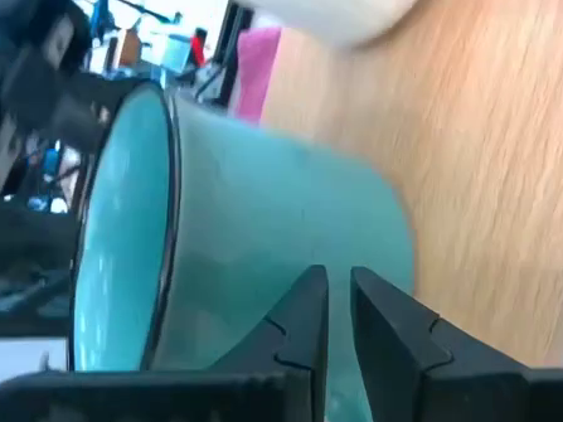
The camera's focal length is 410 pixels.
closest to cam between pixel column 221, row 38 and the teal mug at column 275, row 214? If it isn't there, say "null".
The teal mug at column 275, row 214.
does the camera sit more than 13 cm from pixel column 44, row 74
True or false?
True.
